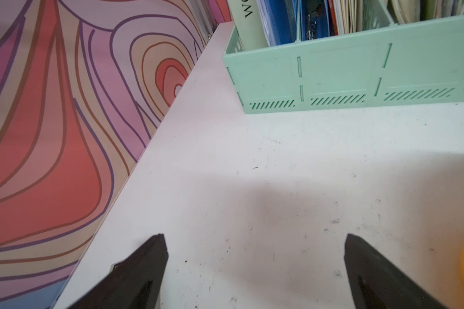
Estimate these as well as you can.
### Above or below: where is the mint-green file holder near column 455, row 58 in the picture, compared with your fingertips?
The mint-green file holder near column 455, row 58 appears above the fingertips in the picture.

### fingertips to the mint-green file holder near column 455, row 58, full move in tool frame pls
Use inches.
I'd say 7.1 in right, 2.8 in up and 4.6 in forward.

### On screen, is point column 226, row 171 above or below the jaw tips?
In the picture, point column 226, row 171 is above the jaw tips.

